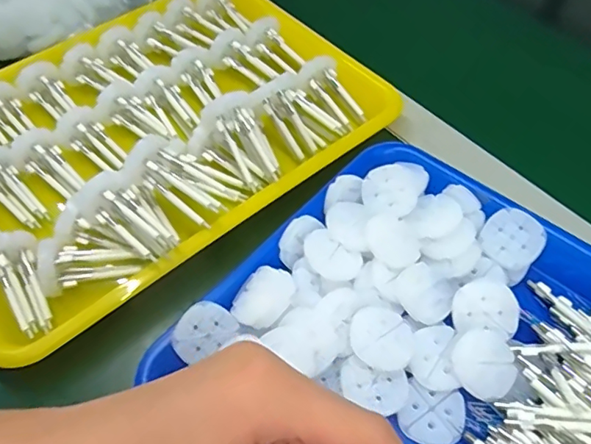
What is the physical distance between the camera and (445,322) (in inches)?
12.00

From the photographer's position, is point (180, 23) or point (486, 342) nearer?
point (486, 342)

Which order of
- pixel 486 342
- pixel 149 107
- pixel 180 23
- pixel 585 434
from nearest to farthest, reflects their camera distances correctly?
1. pixel 585 434
2. pixel 486 342
3. pixel 149 107
4. pixel 180 23

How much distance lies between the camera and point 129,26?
1.508 ft

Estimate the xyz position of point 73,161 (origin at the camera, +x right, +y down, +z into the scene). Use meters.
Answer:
(-0.172, -0.047, 0.408)

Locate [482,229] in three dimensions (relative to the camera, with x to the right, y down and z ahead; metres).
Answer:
(0.117, 0.005, 0.329)

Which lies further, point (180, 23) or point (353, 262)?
point (180, 23)

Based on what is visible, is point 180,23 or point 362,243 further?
point 180,23

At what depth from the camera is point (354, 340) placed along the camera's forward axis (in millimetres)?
290

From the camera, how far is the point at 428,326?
0.298m

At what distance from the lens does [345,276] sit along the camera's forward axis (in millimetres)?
314

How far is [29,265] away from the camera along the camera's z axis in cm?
33.3

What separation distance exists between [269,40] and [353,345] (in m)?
0.284

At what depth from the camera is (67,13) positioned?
0.488m

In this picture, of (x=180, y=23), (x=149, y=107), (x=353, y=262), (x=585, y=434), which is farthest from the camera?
(x=180, y=23)

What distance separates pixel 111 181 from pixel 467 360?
9.25 inches

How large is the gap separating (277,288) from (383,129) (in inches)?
6.25

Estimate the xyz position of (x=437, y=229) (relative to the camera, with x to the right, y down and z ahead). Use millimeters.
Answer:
(89, 5, 328)

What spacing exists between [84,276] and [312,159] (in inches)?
6.66

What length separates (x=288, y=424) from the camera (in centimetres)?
17.4

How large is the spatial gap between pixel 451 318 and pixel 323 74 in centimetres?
21.8

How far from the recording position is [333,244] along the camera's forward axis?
1.045 feet
